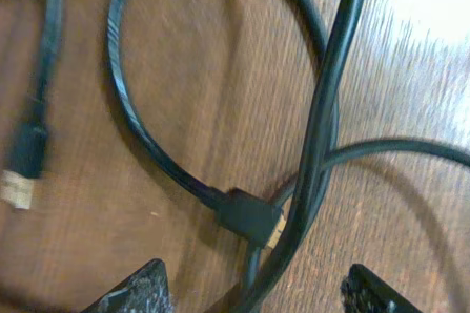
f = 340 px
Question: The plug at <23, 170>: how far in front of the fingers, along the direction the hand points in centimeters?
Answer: approximately 4.3 centimetres

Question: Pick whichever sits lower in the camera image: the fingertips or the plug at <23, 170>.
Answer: the fingertips

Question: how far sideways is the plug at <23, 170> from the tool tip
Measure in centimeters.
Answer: left by 9.1 centimetres

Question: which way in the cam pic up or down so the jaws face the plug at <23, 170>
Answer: up

